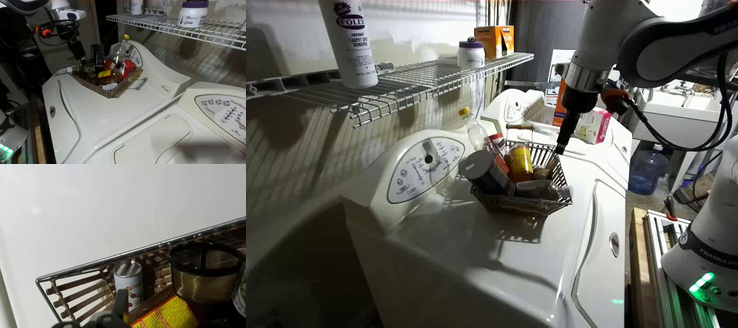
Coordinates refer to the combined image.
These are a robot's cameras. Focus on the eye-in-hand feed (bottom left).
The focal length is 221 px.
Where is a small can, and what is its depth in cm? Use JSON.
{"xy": [128, 284], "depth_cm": 29.1}
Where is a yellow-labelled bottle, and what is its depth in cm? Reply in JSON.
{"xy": [168, 320], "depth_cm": 27.9}
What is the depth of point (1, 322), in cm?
42.6
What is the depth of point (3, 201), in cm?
33.0
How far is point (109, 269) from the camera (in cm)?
33.1
